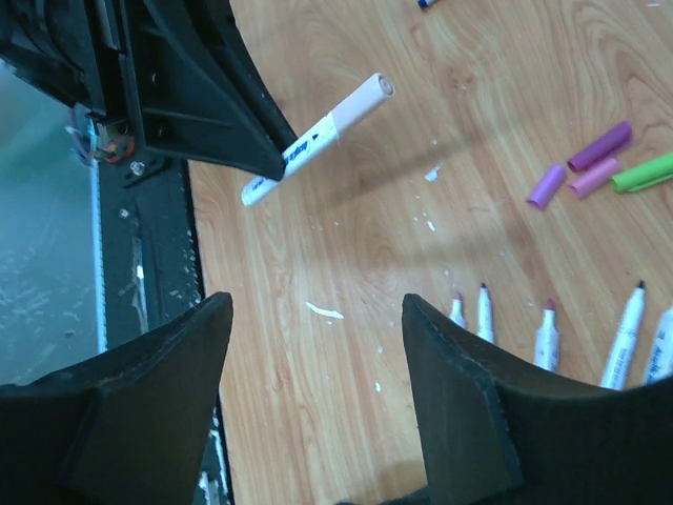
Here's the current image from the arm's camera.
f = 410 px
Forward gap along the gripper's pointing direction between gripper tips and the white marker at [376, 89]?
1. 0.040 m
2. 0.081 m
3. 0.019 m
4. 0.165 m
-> 2.
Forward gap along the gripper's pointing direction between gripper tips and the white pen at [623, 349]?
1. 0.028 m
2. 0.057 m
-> 1.
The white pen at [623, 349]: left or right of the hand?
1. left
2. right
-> 2.
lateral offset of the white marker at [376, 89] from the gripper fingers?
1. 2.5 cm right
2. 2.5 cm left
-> 1.
